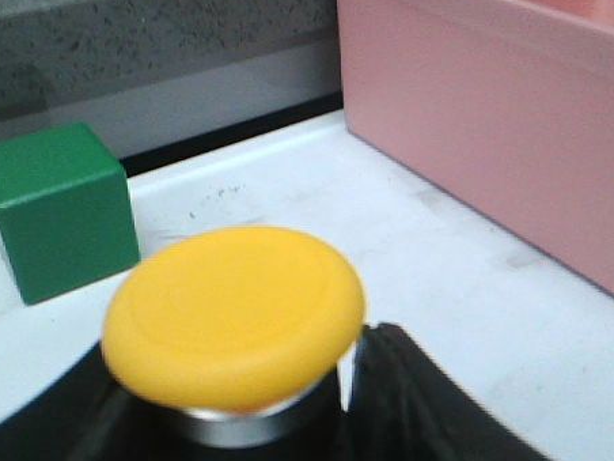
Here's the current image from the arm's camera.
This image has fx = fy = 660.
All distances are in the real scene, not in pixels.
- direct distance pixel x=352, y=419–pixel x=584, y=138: 17.1 cm
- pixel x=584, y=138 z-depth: 24.2 cm
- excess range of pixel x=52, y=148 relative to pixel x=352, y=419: 15.0 cm
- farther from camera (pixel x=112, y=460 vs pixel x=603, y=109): pixel x=603, y=109
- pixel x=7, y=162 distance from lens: 25.3 cm
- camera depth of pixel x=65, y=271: 25.8 cm
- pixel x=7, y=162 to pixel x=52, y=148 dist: 1.8 cm
